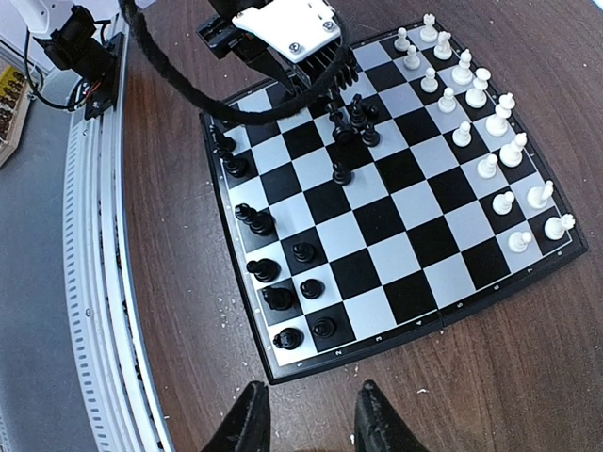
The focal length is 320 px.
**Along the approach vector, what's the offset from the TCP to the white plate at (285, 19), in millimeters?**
150 millimeters.

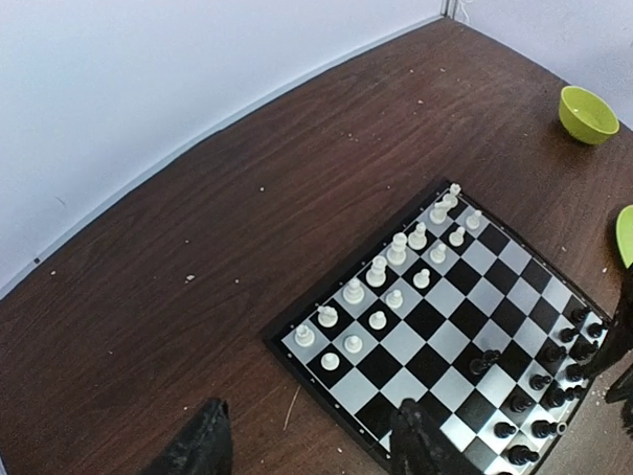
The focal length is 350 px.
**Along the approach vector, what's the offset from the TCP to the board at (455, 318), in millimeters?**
191 millimeters.

